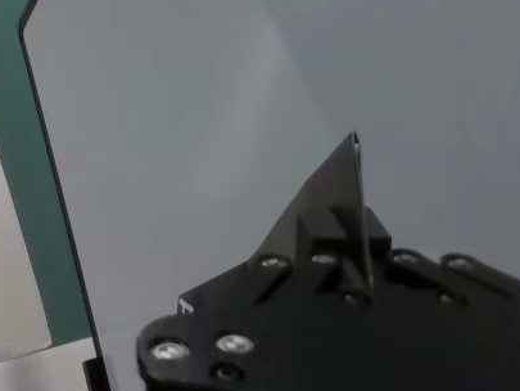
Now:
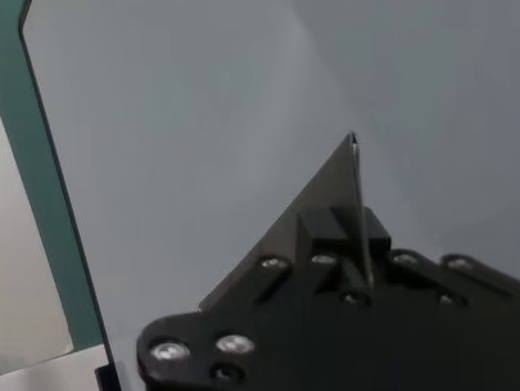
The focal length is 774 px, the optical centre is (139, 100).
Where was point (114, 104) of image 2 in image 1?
[118, 107]
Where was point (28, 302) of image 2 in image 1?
[11, 297]
